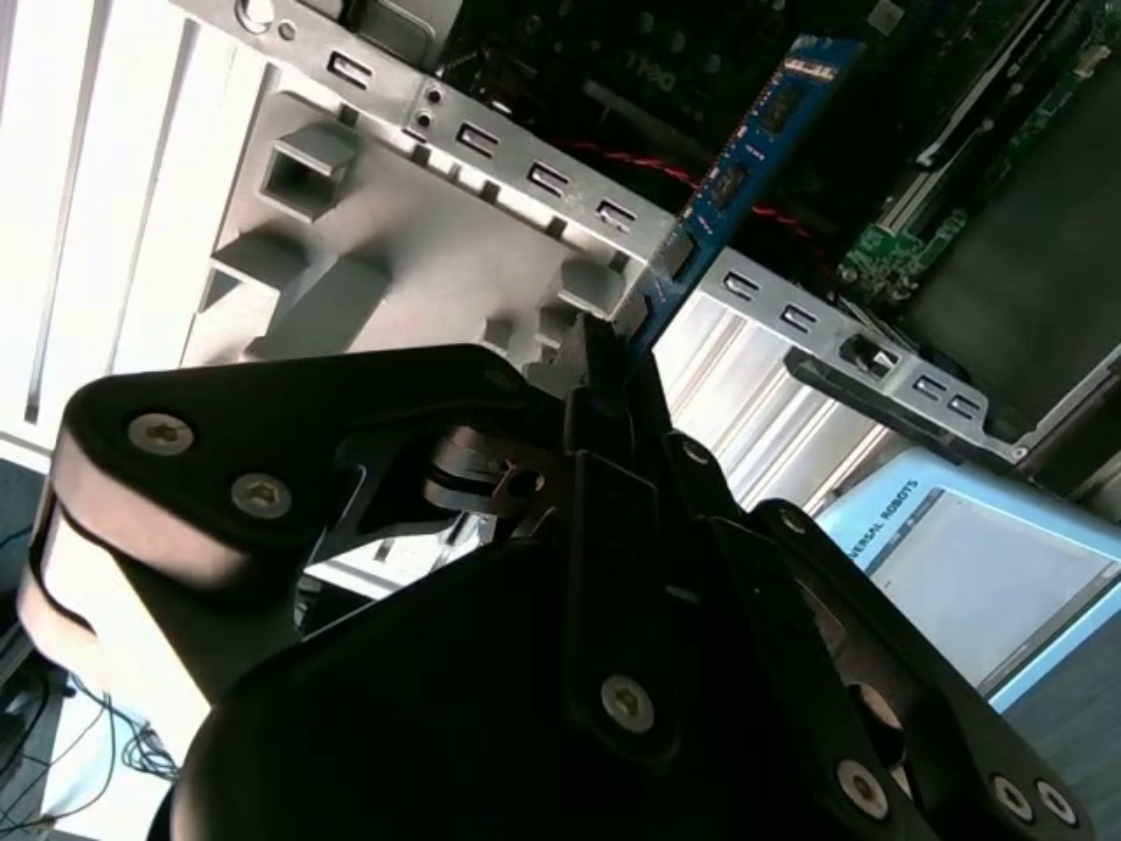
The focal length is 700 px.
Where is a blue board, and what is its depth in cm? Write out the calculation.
Pixel: (811, 70)
Edge pixels: (628, 340), (833, 39)
Size in pixels = sqrt((833 - 628)**2 + (340 - 39)**2) = 364 px
True size ~ 7.1 cm
Distance from the camera = focal length * true size / size in pixels = 700 * 7.1 / 364 = 13.7 cm
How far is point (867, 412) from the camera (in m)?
0.27
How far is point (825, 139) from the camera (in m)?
0.33
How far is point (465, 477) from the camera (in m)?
0.12
